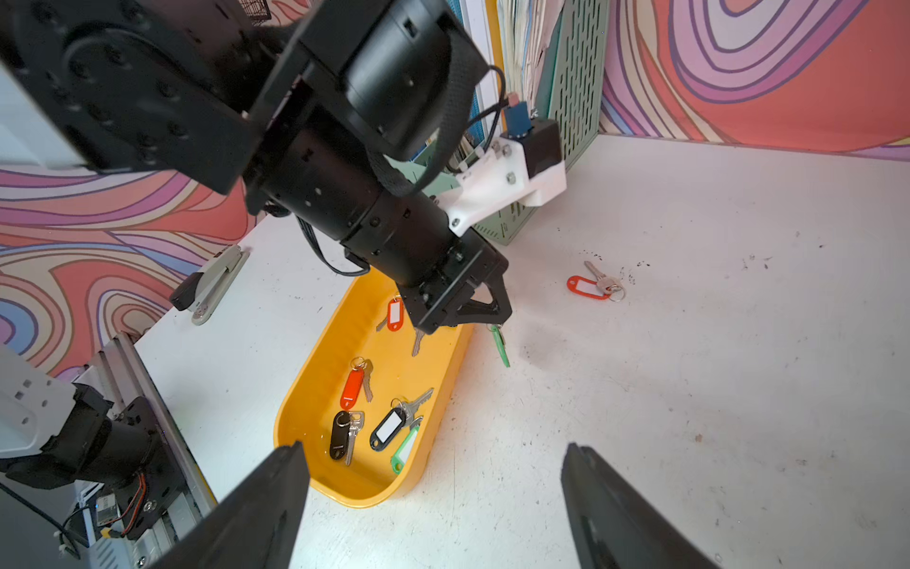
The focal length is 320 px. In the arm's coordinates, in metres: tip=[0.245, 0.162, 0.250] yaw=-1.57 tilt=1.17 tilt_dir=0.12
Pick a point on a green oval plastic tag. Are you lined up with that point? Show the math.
Green oval plastic tag: at (500, 344)
Spot straight below the gripper: (512, 531)
Error right in the picture ≈ 0.009 m, after correcting for the viewing angle (in raw pixels, the point is left of the landing spot)
Error up in the picture ≈ 0.155 m
Picture right, in the arm's axes = (cos(yaw), sin(yaw)) = (cos(-1.57), sin(-1.57)) = (0.001, -1.000)
Picture up, in the arm's axes = (-sin(yaw), cos(yaw)) = (1.000, 0.001)
Move = error right * picture right + error up * picture up = 0.009 * (0.001, -1.000) + 0.155 * (1.000, 0.001) = (0.155, -0.009) m
Goal = tip + move = (0.245, 0.162) + (0.155, -0.009) = (0.400, 0.153) m
Distance to move = sqrt(0.155^2 + (-0.009)^2) = 0.155 m
Lined up (within 0.02 m)? 0.155 >= 0.02, so no
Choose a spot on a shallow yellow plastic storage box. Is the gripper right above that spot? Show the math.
Shallow yellow plastic storage box: at (364, 495)
Spot straight below the gripper: (512, 531)
Error right in the picture ≈ -0.127 m
Error up in the picture ≈ 0.023 m
Picture right, in the arm's axes = (cos(yaw), sin(yaw)) = (cos(-1.57), sin(-1.57)) = (0.001, -1.000)
Picture up, in the arm's axes = (-sin(yaw), cos(yaw)) = (1.000, 0.001)
Move = error right * picture right + error up * picture up = -0.127 * (0.001, -1.000) + 0.023 * (1.000, 0.001) = (0.023, 0.127) m
Goal = tip + move = (0.245, 0.162) + (0.023, 0.127) = (0.268, 0.289) m
Distance to move = sqrt(0.023^2 + 0.127^2) = 0.129 m
Lined up (within 0.02 m)? 0.129 >= 0.02, so no
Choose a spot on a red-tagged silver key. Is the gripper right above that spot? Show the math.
Red-tagged silver key: at (594, 286)
Spot straight below the gripper: (512, 531)
Error right in the picture ≈ 0.126 m
Error up in the picture ≈ 0.221 m
Picture right, in the arm's axes = (cos(yaw), sin(yaw)) = (cos(-1.57), sin(-1.57)) = (0.001, -1.000)
Picture up, in the arm's axes = (-sin(yaw), cos(yaw)) = (1.000, 0.001)
Move = error right * picture right + error up * picture up = 0.126 * (0.001, -1.000) + 0.221 * (1.000, 0.001) = (0.221, -0.126) m
Goal = tip + move = (0.245, 0.162) + (0.221, -0.126) = (0.466, 0.036) m
Distance to move = sqrt(0.221^2 + (-0.126)^2) = 0.254 m
Lined up (within 0.02 m)? 0.254 >= 0.02, so no
